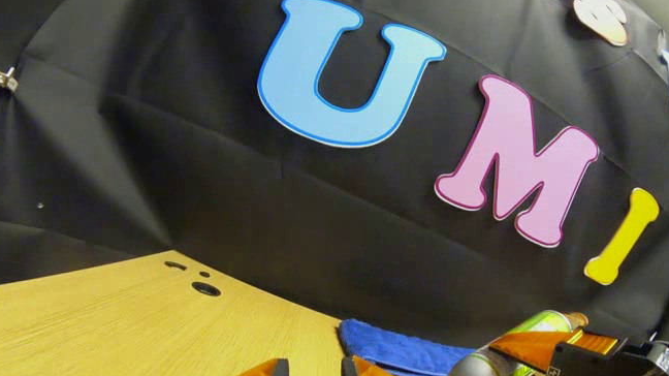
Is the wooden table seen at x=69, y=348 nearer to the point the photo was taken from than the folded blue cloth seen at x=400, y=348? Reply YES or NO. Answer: YES
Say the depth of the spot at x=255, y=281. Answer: 695 millimetres
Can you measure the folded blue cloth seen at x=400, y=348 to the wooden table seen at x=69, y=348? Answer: 508 millimetres
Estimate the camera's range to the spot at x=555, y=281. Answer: 658 millimetres
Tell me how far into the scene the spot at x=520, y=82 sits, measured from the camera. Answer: 651 millimetres
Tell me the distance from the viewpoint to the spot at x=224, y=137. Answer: 637 millimetres
